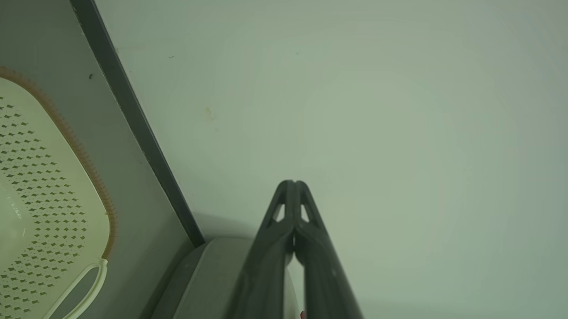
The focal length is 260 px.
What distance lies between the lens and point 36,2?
45.8 centimetres

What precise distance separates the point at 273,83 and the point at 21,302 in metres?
0.531

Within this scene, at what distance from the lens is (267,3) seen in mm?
457

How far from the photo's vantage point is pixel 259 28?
480mm

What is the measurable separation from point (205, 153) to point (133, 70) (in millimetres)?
227

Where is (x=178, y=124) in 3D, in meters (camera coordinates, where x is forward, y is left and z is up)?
(0.603, 0.240, 0.079)

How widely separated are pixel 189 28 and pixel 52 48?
0.256 m

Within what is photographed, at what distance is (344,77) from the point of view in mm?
453

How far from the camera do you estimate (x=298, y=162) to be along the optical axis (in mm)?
556

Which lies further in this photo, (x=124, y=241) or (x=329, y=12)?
(x=124, y=241)

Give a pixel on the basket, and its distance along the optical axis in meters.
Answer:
[7,216], 0.374 meters

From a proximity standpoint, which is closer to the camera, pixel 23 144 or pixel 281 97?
pixel 23 144

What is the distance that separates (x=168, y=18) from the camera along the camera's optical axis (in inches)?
19.51

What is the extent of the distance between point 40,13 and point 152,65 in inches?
7.91

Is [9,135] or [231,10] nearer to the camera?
[9,135]

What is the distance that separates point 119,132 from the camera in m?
0.594

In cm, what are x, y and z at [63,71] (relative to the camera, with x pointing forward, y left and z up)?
(49.4, 42.0, 16.8)

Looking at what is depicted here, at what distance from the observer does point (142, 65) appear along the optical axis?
54.4cm
